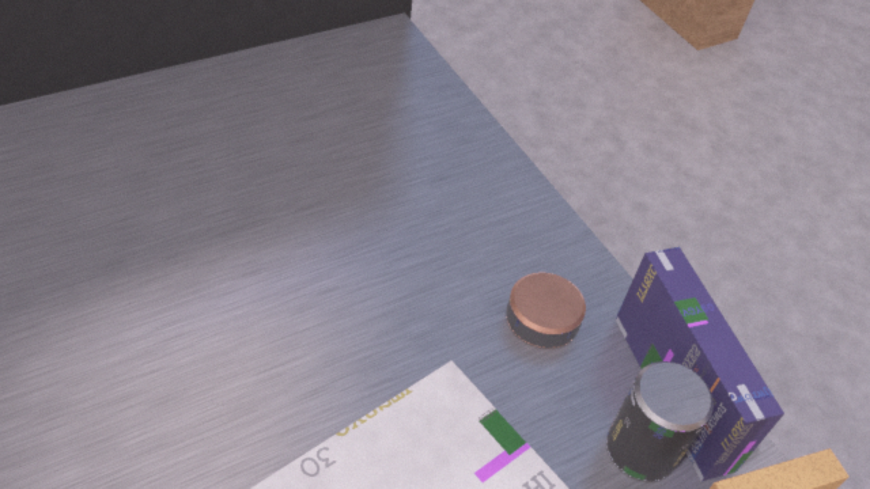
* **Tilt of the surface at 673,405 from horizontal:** 0 degrees
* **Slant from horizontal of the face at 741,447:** 90 degrees
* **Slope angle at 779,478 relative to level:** 0 degrees
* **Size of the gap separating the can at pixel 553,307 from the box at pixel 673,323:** 1.7 inches
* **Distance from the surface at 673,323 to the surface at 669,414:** 4.5 inches
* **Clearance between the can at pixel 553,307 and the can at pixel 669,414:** 4.0 inches
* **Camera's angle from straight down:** 41 degrees
